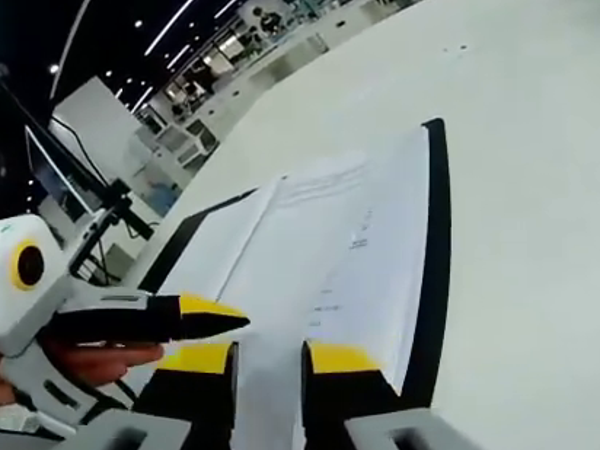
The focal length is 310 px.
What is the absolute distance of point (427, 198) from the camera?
204 millimetres

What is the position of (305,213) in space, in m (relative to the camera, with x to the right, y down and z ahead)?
(0.005, -0.011, 0.288)

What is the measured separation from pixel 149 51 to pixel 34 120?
5.433m

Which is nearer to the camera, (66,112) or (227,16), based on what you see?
(66,112)

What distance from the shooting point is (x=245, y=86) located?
8.163 ft

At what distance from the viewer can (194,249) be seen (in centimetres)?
41.9

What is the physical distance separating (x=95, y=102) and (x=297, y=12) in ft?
12.372

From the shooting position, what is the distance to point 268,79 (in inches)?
106.11

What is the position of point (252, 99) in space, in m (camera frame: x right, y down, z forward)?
(-0.398, -1.101, 2.529)

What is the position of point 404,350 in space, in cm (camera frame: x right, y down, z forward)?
(5.3, 6.2, 13.9)

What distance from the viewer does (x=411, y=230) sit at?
0.192m

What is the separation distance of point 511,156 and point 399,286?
12.6 centimetres

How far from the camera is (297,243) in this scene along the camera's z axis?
0.259 meters

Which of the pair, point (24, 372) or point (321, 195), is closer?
point (24, 372)

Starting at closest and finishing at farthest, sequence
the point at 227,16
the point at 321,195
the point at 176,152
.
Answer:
1. the point at 321,195
2. the point at 176,152
3. the point at 227,16

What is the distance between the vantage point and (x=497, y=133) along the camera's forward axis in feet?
0.662

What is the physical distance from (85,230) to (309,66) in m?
0.818

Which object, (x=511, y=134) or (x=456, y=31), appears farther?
(x=456, y=31)

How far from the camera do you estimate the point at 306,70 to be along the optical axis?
897mm

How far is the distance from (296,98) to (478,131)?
1.799ft

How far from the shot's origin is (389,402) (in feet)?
0.256

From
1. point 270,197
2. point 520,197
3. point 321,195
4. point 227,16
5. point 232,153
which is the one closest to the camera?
point 520,197

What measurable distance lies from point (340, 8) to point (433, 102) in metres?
2.844
